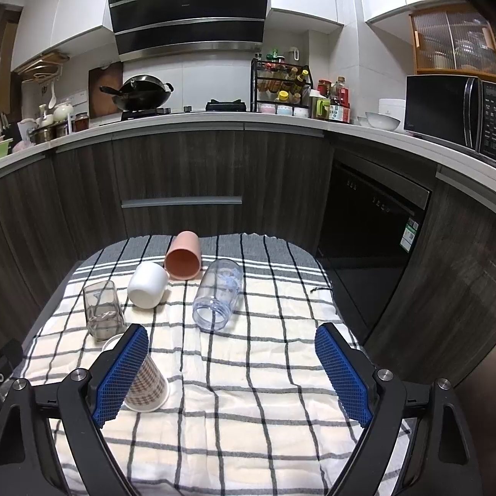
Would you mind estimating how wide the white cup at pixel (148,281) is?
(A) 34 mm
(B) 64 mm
(B)
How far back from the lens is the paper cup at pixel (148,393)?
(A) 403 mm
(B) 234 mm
(B)
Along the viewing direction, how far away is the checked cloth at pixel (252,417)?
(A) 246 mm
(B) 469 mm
(A)
